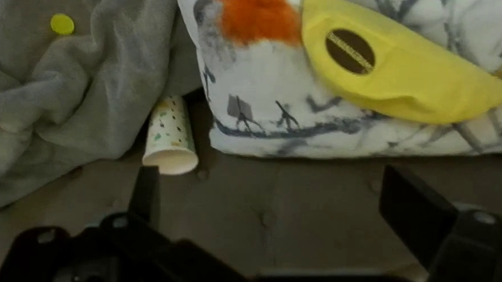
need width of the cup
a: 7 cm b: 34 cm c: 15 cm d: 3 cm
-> a
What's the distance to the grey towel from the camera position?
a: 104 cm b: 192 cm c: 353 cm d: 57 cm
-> d
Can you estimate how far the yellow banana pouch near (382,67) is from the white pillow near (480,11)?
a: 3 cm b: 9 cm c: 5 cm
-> b
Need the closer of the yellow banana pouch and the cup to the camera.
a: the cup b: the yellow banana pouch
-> b
